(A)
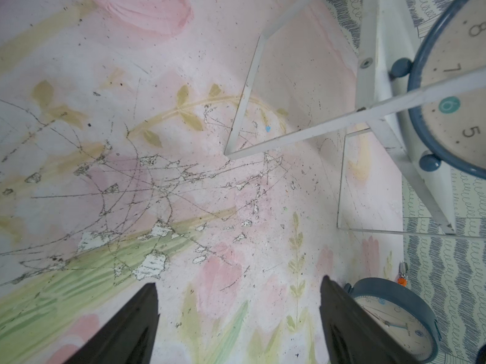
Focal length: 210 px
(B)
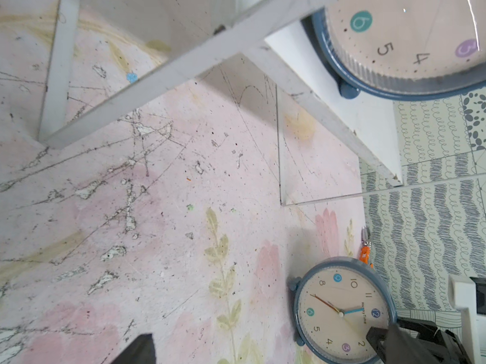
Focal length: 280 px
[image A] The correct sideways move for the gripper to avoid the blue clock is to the left.
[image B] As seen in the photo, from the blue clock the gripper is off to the left.
